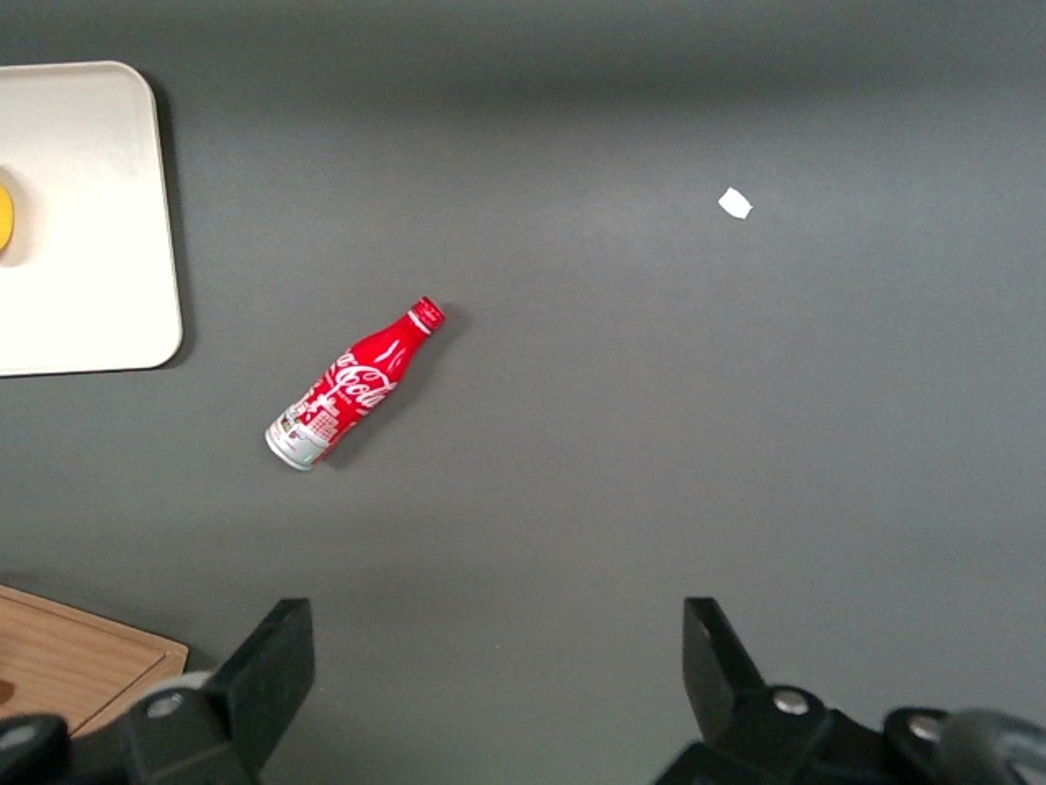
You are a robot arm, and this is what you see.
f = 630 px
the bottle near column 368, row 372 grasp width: 0.050m.
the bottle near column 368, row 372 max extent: 0.184m.
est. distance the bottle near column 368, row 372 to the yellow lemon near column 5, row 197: 0.374m.
